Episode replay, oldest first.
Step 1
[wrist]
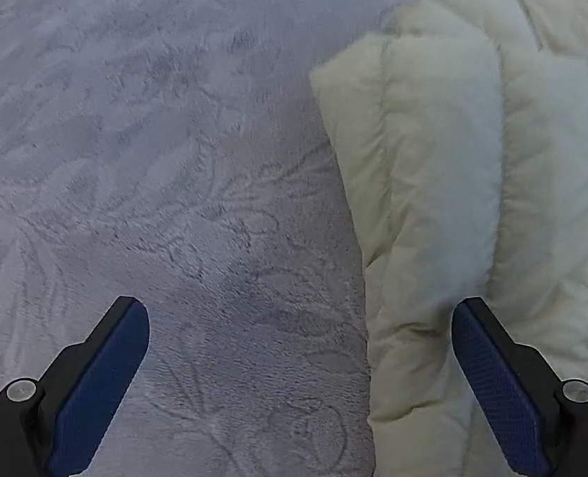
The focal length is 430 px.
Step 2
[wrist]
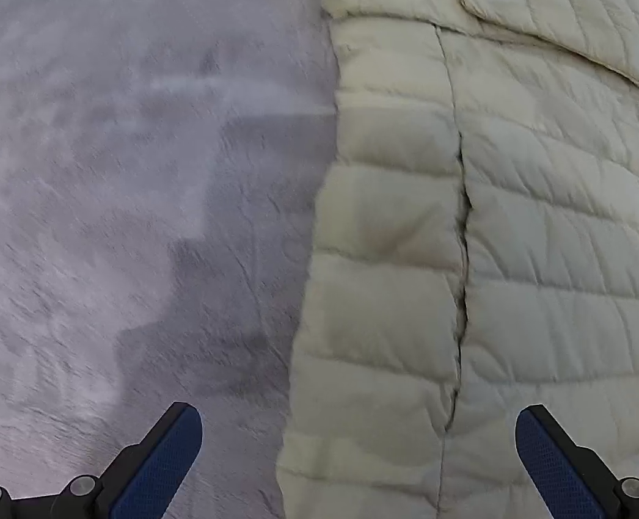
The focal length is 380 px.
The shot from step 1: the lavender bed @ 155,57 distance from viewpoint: 19.5 cm
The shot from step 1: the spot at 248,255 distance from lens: 15.4 cm
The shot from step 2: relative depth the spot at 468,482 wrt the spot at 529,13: -8.7 cm
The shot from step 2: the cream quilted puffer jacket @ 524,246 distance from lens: 13.6 cm
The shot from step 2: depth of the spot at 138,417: 13.5 cm
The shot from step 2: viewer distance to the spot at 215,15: 19.3 cm
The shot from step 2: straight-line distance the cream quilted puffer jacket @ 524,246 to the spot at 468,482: 9.4 cm
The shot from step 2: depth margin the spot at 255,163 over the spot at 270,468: 3.5 cm
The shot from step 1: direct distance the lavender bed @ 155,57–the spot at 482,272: 17.8 cm
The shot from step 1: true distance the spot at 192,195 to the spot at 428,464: 12.5 cm
